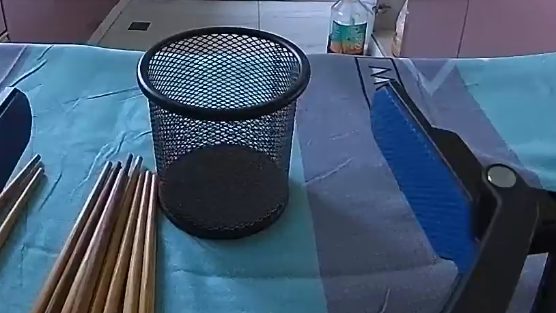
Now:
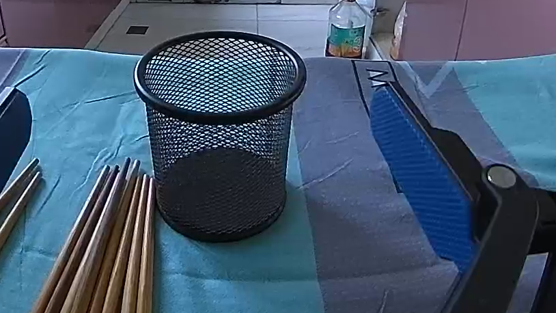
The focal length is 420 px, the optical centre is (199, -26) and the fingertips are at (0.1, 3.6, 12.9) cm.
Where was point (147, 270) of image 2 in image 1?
[149, 267]
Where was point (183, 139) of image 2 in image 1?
[186, 135]
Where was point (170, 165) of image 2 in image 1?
[172, 161]
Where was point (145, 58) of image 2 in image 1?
[147, 54]
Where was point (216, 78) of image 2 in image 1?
[219, 74]
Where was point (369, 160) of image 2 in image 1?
[371, 157]
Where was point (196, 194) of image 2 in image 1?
[198, 191]
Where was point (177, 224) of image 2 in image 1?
[180, 221]
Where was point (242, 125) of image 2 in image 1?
[245, 121]
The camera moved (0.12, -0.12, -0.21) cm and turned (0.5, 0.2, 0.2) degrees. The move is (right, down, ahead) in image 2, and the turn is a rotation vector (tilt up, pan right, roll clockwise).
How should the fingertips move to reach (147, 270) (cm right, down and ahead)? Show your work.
In image 1: (149, 267)
Lens distortion: too large to triangulate
Depth ≈ 18.3 cm
Right of the camera ≈ -2.8 cm
Down from the camera ≈ 15.9 cm
From the fingertips = (right, down, depth) - fingertips = (-2.8, 15.9, 18.3) - (0.1, 3.6, 12.9) = (-2.9, 12.3, 5.4) cm
Between the fingers? no
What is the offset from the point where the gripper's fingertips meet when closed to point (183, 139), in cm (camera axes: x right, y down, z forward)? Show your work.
In image 1: (186, 135)
Lens distortion: small
Without the rotation = (186, 135) rotated by (-0.5, -0.2, -0.2) degrees = (185, 139)
Disparity in x = 185 - 183 = 2 px, too small to triangulate
Depth ≈ 18.8 cm
Right of the camera ≈ -0.8 cm
Down from the camera ≈ 7.8 cm
From the fingertips = (right, down, depth) - fingertips = (-0.8, 7.8, 18.8) - (0.1, 3.6, 12.9) = (-0.9, 4.2, 5.9) cm
Between the fingers? no
